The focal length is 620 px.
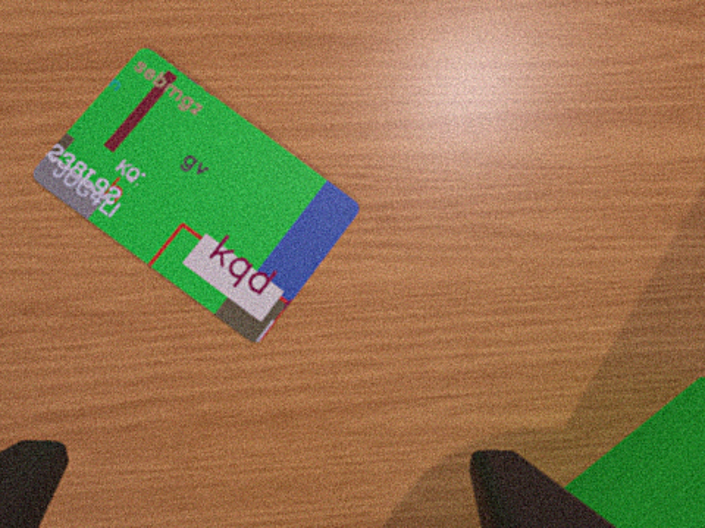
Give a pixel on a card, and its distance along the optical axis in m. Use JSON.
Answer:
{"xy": [197, 194], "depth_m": 0.190}

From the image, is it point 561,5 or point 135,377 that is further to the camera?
point 561,5

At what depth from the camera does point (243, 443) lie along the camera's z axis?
18.2 centimetres

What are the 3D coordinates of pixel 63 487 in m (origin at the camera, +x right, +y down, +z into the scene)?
(-0.082, 0.064, 0.175)

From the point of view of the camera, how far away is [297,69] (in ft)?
0.657

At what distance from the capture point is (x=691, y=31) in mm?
218

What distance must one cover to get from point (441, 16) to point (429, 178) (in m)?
0.056

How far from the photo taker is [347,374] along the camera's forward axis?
189 mm

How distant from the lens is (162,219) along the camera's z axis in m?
0.188

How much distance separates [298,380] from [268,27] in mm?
113

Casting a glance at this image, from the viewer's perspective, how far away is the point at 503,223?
0.201 meters

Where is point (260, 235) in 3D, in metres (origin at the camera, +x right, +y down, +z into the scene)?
(-0.028, -0.009, 0.191)

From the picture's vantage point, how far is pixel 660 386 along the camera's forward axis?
19.9 cm

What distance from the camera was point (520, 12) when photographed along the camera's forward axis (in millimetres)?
212

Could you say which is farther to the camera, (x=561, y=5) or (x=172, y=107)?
(x=561, y=5)

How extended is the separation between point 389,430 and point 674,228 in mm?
115

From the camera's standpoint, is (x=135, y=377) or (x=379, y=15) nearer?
(x=135, y=377)

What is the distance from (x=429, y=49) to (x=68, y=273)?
13.4 cm
